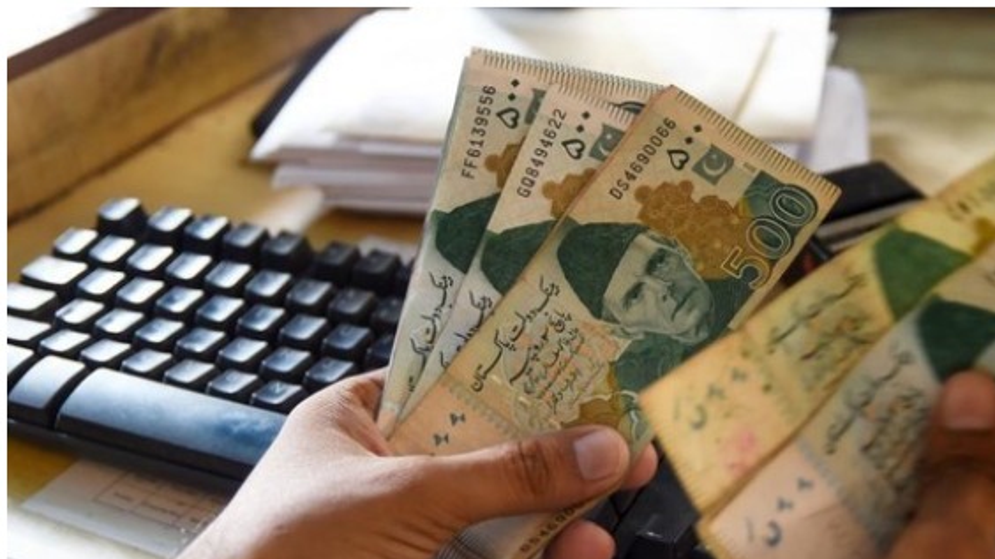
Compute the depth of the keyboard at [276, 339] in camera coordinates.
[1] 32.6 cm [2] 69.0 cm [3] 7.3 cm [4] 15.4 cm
2
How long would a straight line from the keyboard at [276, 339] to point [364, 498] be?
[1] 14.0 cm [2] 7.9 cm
1
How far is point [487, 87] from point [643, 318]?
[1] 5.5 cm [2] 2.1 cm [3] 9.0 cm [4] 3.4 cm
3
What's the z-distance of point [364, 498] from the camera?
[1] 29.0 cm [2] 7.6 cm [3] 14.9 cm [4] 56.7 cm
4
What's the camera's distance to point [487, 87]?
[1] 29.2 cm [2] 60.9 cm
2
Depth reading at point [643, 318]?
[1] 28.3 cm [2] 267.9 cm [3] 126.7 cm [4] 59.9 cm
4
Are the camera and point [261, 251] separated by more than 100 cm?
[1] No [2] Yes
1
